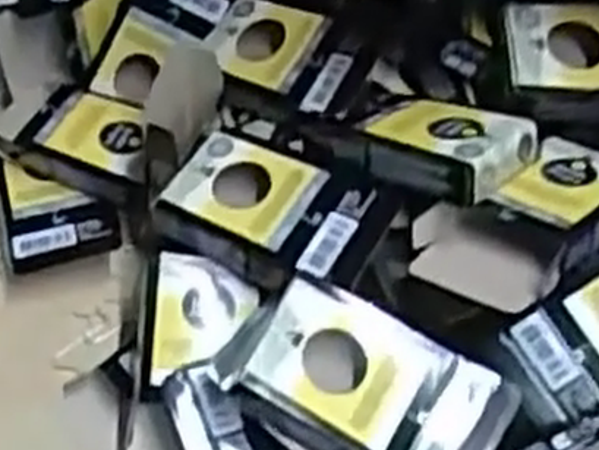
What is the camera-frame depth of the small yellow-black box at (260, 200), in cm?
51.1
